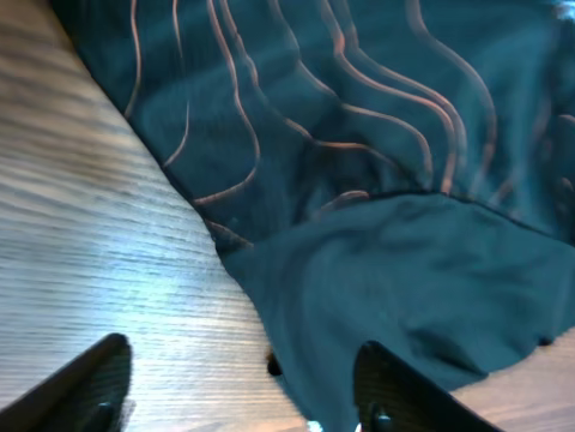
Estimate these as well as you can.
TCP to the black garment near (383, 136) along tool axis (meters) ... 0.07
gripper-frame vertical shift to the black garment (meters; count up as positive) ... 0.04
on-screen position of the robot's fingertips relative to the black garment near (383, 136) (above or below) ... below
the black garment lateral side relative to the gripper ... right
